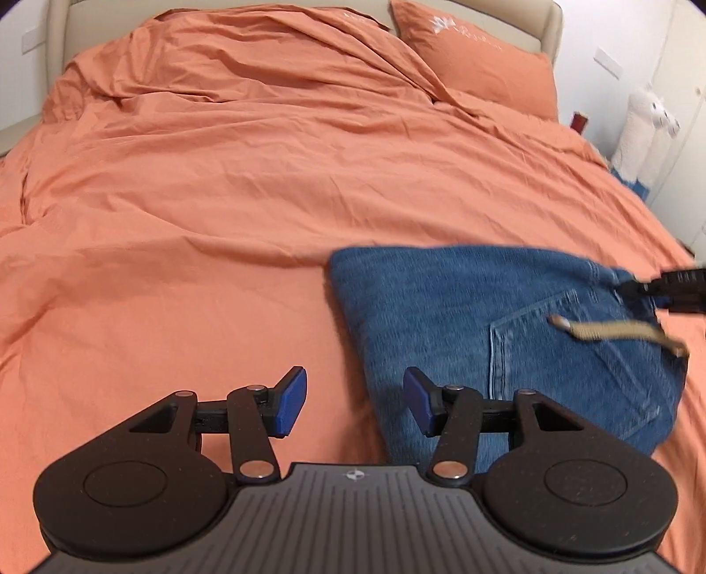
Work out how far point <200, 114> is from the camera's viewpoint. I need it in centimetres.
Around 40.6 centimetres.

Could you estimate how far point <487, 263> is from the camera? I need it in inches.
Around 9.5 inches.

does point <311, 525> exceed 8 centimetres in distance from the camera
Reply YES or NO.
NO.

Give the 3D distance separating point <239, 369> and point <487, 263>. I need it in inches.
Around 7.7 inches.

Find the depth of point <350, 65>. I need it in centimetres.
Around 59.5 centimetres.

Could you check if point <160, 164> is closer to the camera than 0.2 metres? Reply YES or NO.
NO.

